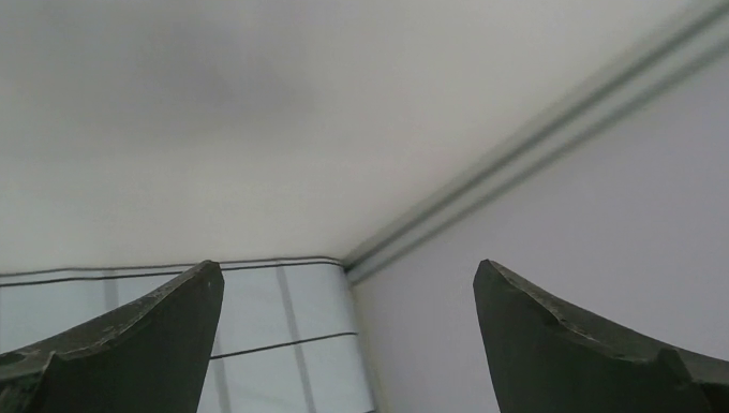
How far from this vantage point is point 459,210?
17.02 inches

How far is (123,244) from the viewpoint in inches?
14.45

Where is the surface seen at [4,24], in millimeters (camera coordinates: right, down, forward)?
(-137, -69, 172)

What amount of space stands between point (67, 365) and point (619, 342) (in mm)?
91

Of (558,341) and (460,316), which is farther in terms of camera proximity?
(460,316)

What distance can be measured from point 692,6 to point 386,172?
225mm

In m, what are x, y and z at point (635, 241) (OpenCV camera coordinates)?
(0.188, 0.025, 0.322)

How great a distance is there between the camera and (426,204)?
455 millimetres

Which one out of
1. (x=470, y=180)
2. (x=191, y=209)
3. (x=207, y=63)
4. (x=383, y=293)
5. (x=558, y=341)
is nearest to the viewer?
(x=558, y=341)

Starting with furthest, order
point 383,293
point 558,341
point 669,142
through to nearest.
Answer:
point 383,293 > point 669,142 > point 558,341

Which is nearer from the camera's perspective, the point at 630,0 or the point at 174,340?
the point at 174,340

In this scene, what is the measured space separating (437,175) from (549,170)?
0.092 m

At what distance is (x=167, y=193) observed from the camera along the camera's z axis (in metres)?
0.316

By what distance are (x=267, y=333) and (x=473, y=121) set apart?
10.94 inches

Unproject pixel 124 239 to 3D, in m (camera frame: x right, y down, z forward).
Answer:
(-0.190, 0.026, 0.360)

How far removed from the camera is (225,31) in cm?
20.5

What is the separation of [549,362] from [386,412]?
467 millimetres

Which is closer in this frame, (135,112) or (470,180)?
(135,112)

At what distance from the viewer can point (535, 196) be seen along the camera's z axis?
38.2cm

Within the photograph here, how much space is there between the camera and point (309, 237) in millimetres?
471

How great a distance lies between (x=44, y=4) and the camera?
6.68 inches

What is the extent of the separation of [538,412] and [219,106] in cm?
21.4

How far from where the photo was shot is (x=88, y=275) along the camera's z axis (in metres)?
0.383
